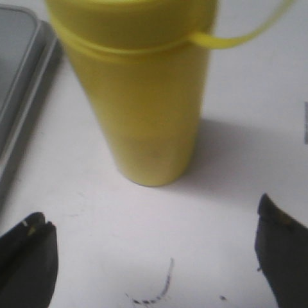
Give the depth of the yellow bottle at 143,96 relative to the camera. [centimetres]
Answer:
11.8cm
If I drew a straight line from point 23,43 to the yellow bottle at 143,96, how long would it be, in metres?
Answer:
0.170m
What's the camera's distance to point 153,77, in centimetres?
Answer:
10.8cm
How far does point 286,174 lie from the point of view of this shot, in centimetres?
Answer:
23.3cm
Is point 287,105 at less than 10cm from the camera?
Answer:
no
